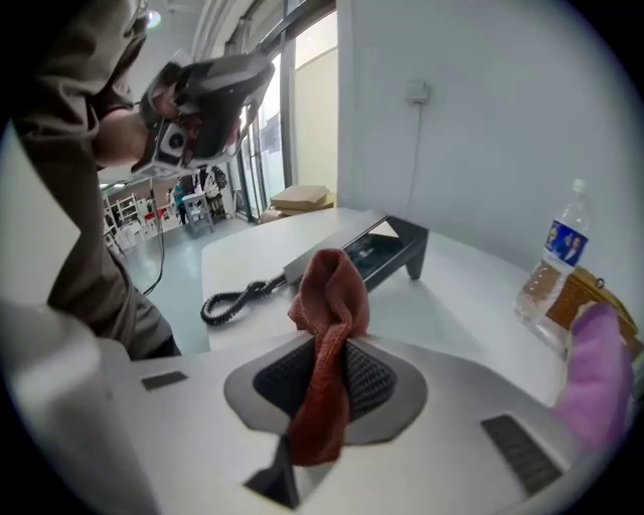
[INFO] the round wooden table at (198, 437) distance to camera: not in view
